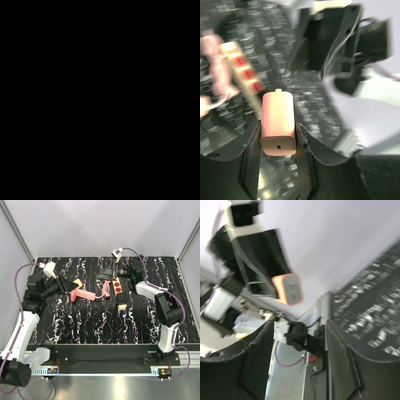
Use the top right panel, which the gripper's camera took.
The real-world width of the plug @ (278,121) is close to 2.6 cm.
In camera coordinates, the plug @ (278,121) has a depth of 12.8 cm.
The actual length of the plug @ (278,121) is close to 5.9 cm.
